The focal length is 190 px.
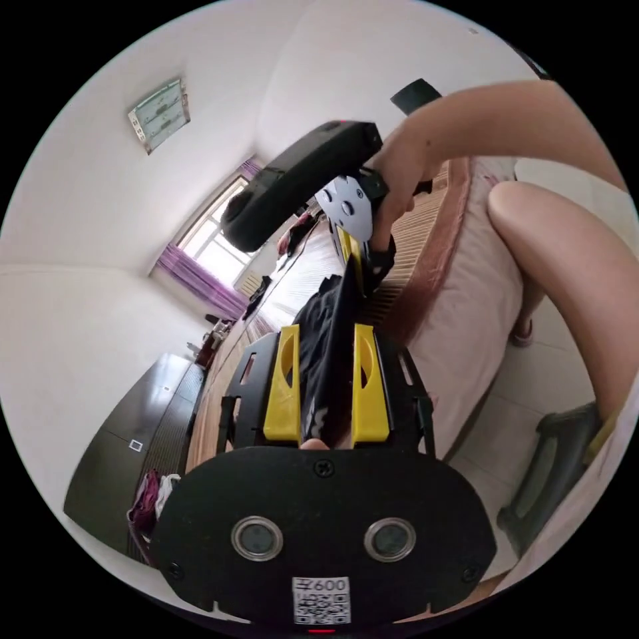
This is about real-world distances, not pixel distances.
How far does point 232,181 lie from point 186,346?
3.589 meters

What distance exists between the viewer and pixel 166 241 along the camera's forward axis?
2.795 meters

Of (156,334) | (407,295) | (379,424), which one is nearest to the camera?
(379,424)

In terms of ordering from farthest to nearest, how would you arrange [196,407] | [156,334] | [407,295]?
[156,334]
[196,407]
[407,295]

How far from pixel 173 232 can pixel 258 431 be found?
4.537 metres

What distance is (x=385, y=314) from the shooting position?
26.2cm

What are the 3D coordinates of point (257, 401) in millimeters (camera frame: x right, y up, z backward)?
(-28, -33, -73)

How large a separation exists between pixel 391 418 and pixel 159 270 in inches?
183.93

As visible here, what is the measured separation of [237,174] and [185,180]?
1437mm

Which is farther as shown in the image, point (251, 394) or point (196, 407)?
point (196, 407)

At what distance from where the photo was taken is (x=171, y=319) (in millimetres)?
2524

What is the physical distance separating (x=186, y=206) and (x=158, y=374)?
3240 millimetres

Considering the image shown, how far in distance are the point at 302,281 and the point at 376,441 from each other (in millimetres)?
690

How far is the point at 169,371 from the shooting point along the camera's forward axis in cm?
153.0

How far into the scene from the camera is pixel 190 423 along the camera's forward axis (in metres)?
1.145

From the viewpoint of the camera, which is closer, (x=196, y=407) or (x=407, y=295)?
(x=407, y=295)

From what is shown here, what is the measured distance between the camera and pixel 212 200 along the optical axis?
10.222ft

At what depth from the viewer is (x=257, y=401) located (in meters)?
0.073

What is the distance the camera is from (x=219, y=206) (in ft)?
10.942

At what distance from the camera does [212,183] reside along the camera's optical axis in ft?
9.219

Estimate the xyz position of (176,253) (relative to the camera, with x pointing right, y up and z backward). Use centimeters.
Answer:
(-304.2, 147.3, -303.1)

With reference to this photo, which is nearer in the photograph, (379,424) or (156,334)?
(379,424)

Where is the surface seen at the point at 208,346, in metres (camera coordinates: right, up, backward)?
(-1.502, -0.288, -2.188)
